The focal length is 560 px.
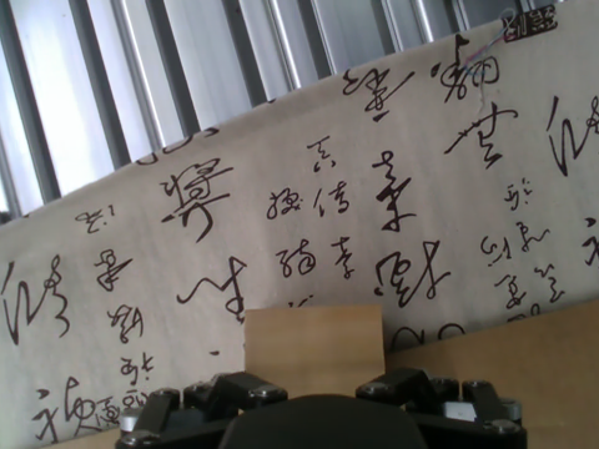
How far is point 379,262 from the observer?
30.7cm

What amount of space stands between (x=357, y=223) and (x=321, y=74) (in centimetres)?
8.6

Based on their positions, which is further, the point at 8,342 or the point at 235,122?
the point at 8,342

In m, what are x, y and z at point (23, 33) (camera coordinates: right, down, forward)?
(-0.149, -0.104, 0.314)

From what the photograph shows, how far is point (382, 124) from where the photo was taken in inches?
12.12

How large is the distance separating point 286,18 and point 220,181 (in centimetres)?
9.9

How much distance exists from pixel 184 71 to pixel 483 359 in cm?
22.6

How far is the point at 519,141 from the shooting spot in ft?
1.02

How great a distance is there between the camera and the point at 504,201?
309mm

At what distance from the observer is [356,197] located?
0.31 m

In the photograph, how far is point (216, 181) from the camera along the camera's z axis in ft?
1.00

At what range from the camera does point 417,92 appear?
30.5 centimetres

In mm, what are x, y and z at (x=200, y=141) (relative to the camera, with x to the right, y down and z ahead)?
(-47, -40, 272)

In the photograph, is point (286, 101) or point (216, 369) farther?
point (216, 369)

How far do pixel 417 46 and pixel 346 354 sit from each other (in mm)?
160

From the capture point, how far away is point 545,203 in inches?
12.16

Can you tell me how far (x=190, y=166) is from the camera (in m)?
0.29

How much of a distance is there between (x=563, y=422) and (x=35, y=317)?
0.28 m

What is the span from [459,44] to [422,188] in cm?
7.9

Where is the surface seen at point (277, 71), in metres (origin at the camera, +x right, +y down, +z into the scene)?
(-0.012, -0.085, 0.314)

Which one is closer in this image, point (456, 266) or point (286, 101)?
point (286, 101)
